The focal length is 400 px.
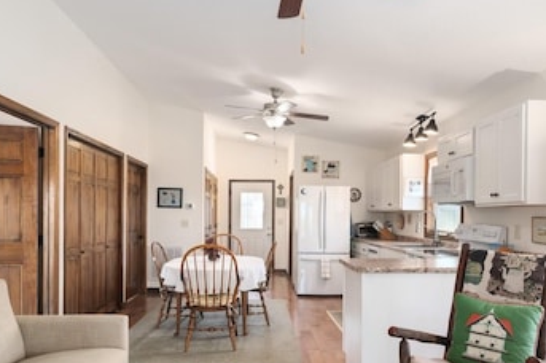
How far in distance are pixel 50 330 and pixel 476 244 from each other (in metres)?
3.64

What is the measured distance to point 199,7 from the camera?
9.88 feet

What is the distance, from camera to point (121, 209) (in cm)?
508

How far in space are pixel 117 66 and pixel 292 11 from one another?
3172mm

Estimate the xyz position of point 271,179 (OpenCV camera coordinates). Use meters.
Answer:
(-0.03, -0.01, 8.34)

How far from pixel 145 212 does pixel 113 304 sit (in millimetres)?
1631

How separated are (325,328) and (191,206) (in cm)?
292

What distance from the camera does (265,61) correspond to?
12.5 feet

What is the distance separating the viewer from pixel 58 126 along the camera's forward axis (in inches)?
135

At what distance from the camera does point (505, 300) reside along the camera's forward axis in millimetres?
2086

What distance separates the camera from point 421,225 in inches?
216

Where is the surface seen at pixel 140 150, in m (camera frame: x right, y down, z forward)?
(-1.92, -0.42, 5.86)

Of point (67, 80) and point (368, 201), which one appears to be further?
point (368, 201)

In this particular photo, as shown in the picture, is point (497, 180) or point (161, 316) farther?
point (161, 316)

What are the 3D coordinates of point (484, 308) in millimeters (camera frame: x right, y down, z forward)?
(1114, 673, 2029)

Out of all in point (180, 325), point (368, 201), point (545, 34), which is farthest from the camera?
point (368, 201)

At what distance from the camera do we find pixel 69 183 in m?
3.72

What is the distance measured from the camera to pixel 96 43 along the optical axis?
4.15 m

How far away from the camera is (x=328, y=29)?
299cm

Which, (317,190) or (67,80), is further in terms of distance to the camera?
(317,190)

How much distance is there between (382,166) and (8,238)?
4833mm

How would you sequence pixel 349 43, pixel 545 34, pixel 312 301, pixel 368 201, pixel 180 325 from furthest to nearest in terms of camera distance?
1. pixel 368 201
2. pixel 312 301
3. pixel 180 325
4. pixel 349 43
5. pixel 545 34

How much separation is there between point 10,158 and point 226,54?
2.06 meters
